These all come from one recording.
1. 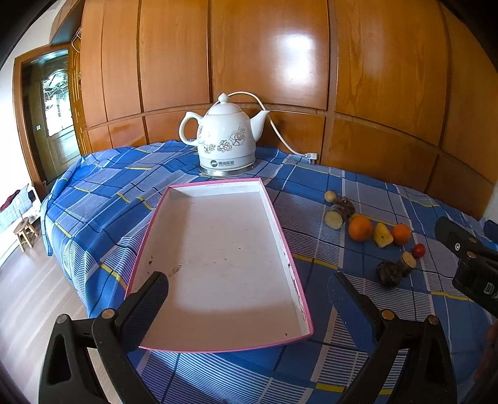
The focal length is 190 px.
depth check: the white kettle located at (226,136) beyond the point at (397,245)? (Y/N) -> Y.
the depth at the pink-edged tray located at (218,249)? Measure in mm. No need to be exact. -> 261 millimeters.
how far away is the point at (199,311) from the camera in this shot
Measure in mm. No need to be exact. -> 186 millimeters.
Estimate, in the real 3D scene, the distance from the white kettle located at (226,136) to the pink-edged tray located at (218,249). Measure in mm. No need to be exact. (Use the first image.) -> 262 millimeters.
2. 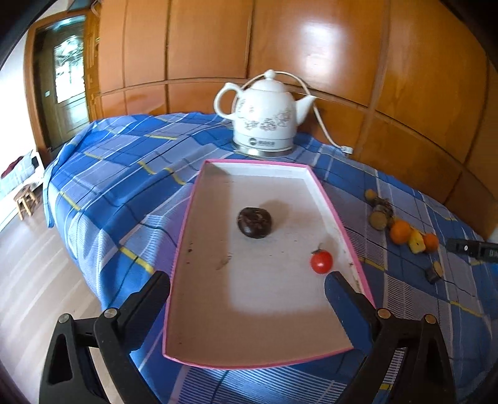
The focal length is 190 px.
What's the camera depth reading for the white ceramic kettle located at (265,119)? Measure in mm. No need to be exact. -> 356 millimeters.
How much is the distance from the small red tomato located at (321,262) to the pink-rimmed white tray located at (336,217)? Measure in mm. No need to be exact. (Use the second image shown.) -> 74 millimeters.
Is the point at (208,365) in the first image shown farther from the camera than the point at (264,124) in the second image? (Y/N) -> N.
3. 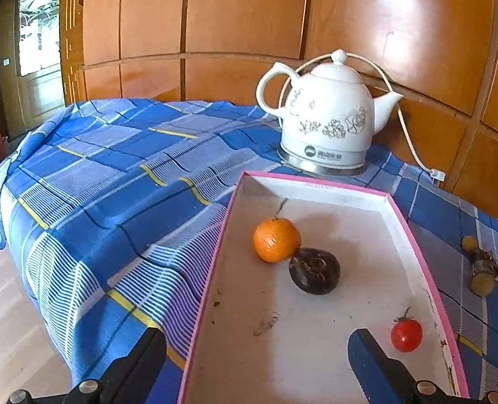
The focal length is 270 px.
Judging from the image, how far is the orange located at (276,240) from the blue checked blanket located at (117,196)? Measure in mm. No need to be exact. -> 212 millimeters.
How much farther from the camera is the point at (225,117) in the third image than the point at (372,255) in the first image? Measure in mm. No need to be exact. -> 381 millimeters.
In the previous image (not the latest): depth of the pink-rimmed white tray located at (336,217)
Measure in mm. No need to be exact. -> 232 millimeters.
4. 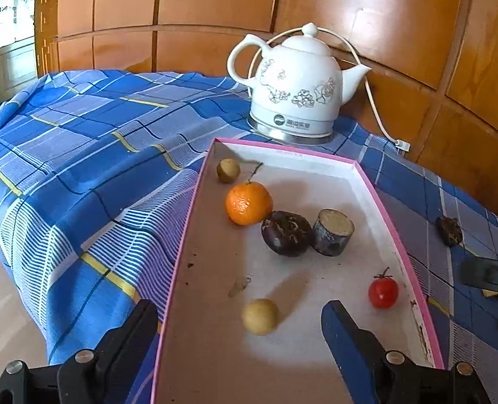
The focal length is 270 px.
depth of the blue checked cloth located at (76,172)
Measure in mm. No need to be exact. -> 267 millimeters.
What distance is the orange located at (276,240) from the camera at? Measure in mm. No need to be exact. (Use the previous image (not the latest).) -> 221 millimeters.
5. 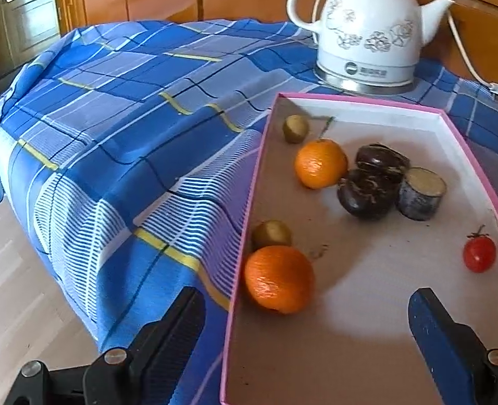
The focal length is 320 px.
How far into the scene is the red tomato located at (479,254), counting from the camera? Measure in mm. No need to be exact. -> 168 millimeters.
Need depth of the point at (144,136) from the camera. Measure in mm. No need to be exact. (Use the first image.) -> 759 millimeters.
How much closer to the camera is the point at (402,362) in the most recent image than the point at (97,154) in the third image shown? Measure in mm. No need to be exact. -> 315 millimeters.
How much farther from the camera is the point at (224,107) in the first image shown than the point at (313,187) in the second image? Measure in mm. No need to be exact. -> 98 millimeters.
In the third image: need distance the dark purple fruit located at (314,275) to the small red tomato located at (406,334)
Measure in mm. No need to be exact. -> 86 millimeters.
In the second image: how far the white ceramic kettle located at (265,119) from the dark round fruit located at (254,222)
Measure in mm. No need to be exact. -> 249 millimeters.
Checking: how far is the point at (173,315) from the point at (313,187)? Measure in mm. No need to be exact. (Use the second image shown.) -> 269 millimeters.
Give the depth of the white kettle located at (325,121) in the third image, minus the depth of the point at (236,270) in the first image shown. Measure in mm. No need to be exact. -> 139 millimeters.
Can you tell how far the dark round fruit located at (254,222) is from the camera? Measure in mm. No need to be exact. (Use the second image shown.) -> 217 millimeters.
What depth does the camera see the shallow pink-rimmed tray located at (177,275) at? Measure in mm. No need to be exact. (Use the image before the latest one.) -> 161 millimeters.
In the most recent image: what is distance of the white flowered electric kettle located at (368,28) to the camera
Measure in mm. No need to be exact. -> 335 millimeters.
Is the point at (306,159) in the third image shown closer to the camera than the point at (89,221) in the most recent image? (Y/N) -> N.
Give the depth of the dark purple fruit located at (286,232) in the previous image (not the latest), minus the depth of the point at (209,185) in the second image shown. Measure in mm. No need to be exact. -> -100 millimeters.
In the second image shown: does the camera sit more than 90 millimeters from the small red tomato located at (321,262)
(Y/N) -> Y.
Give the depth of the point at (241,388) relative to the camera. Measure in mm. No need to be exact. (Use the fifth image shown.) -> 144 millimeters.
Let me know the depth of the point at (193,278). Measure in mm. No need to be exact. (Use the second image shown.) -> 185 millimeters.
